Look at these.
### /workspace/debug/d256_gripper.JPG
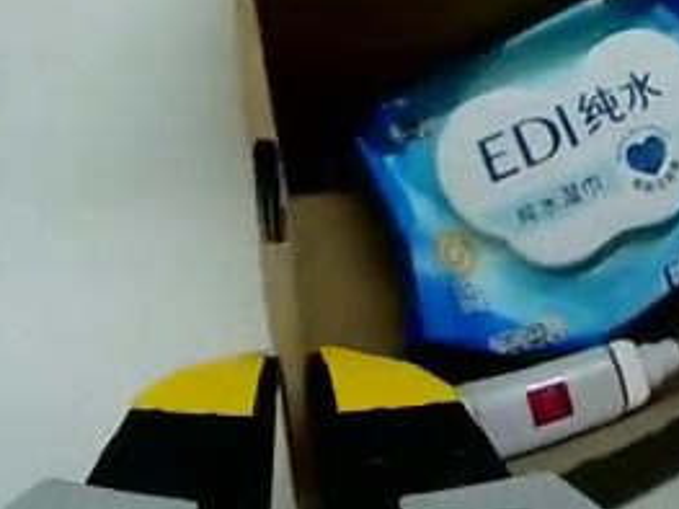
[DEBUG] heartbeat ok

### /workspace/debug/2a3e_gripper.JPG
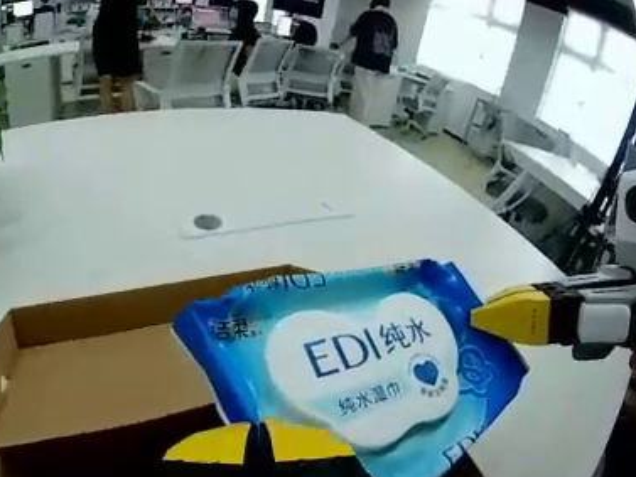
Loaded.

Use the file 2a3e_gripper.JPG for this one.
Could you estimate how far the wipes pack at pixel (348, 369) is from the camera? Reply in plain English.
It's roughly 0.147 m from the lens.

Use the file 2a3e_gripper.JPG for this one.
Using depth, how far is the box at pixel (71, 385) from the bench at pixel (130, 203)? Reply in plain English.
About 0.358 m.

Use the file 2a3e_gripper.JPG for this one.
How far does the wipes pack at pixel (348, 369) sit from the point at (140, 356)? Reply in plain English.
About 0.185 m.

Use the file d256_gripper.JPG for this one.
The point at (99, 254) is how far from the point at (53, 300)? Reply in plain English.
It's about 0.028 m.

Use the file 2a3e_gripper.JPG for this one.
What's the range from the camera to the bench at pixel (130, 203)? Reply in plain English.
The depth is 0.490 m.

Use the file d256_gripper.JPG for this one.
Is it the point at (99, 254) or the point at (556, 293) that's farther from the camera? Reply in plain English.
My answer is the point at (99, 254).

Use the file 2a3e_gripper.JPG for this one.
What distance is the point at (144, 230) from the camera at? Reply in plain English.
0.447 m or so.

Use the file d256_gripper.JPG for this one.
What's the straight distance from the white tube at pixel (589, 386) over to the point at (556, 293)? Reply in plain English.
Around 0.034 m, point to point.

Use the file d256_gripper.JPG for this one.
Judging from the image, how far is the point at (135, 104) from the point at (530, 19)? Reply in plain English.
0.184 m

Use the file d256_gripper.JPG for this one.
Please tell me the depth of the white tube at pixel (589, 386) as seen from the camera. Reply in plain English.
Its depth is about 0.158 m.

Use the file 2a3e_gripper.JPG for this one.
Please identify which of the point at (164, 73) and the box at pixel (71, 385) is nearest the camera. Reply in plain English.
The box at pixel (71, 385) is in front.

